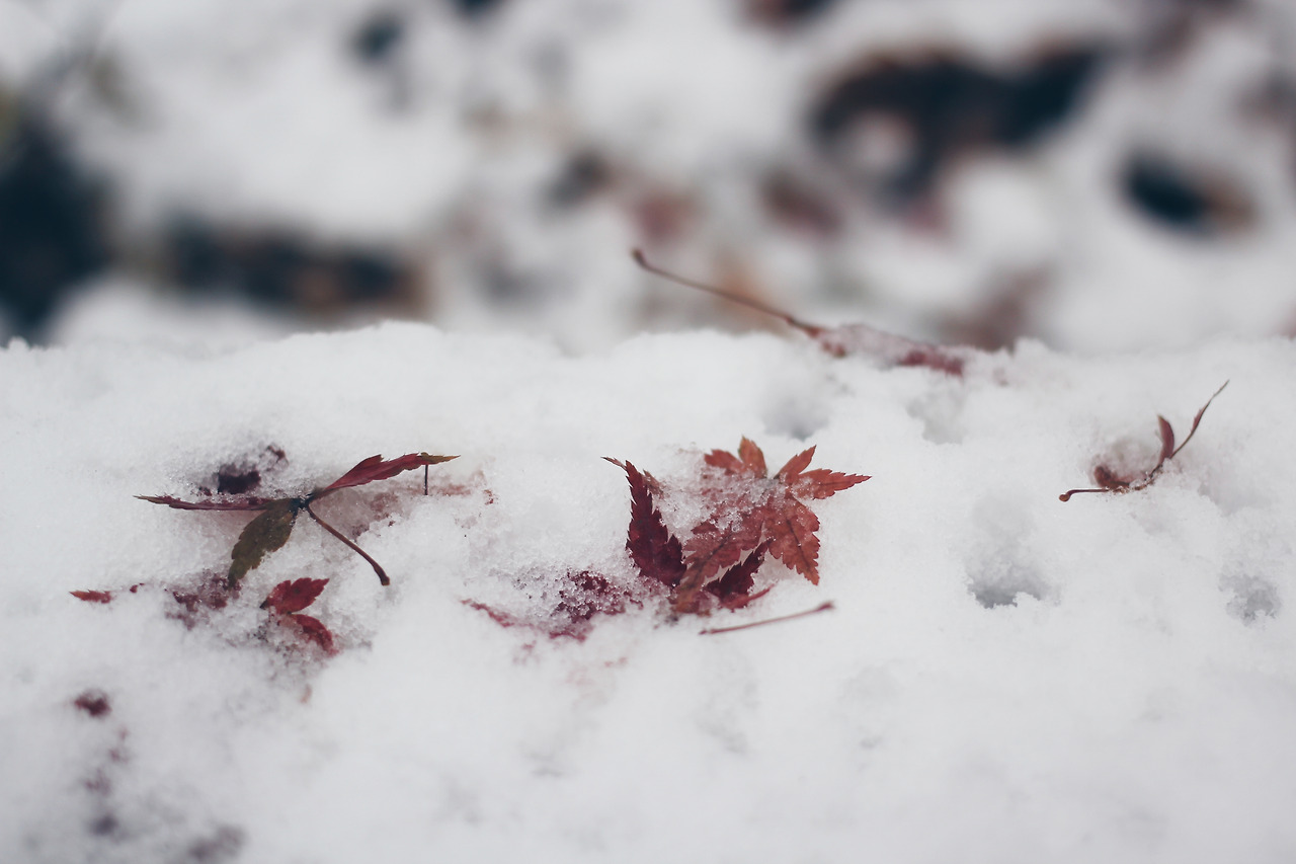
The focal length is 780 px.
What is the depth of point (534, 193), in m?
0.24
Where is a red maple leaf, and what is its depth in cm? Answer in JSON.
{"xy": [295, 504], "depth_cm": 14.5}
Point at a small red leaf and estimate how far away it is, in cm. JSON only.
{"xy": [1151, 475], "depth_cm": 15.3}
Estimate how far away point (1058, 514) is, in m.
0.15
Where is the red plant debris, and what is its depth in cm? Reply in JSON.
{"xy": [838, 335], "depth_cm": 19.5}
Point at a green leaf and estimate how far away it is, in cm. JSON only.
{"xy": [262, 537], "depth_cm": 14.0}
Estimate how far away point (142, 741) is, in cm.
11.9
